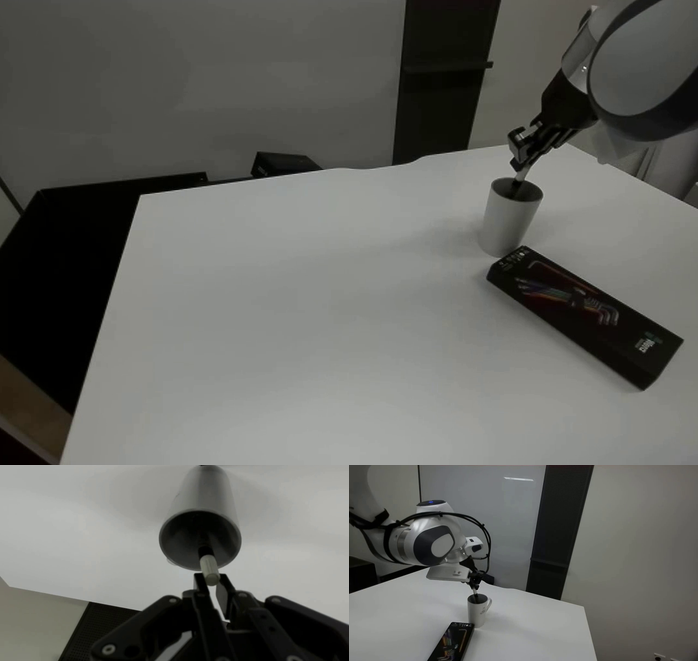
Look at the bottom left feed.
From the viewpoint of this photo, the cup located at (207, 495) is 0.189 meters away.
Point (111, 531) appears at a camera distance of 0.376 meters.
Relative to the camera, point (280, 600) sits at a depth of 0.120 meters.
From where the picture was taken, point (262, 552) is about 0.361 meters away.
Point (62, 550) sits 0.438 meters from the camera.
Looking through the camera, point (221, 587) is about 0.156 meters away.
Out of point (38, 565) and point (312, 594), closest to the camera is point (312, 594).
